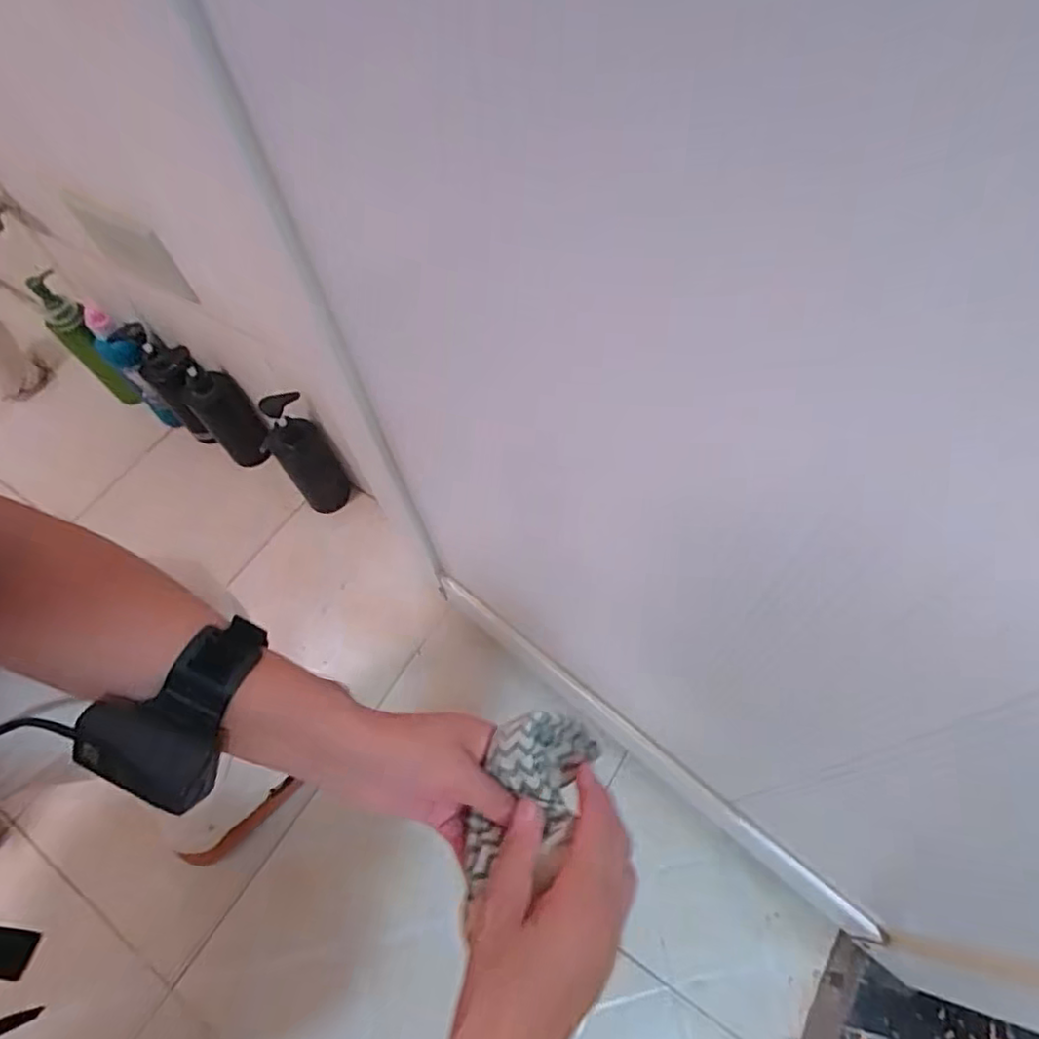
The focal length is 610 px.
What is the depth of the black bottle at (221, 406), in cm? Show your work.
Opposite edges: (188, 360), (268, 460)
Real span ~ 19.1 cm
Span in pixels = sqrt((268 - 188)**2 + (460 - 360)**2) = 128 px
Depth = focal length * real span / span in pixels = 610 * 19.1 / 128 = 91.0 cm
